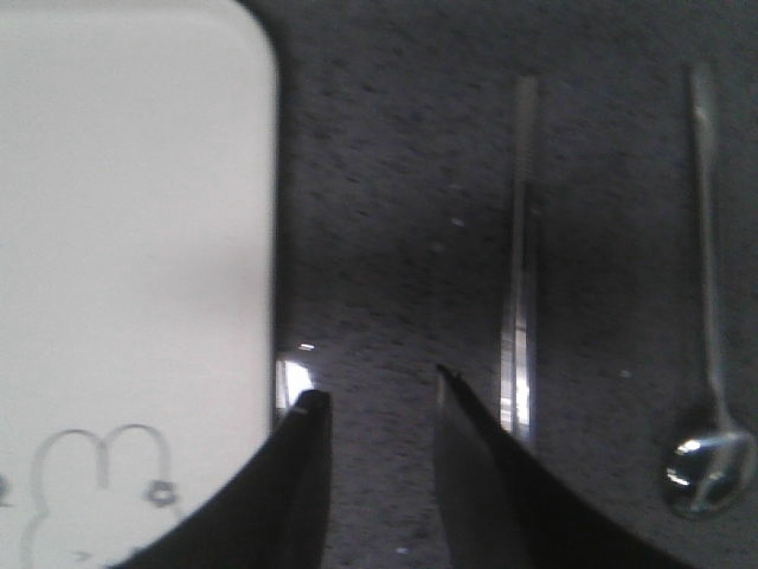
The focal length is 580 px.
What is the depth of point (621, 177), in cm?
22.5
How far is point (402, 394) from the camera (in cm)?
22.4
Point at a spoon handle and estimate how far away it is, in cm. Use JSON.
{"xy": [701, 76], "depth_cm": 22.5}
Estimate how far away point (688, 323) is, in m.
0.23
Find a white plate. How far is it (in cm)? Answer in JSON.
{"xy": [137, 106], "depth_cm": 21.1}
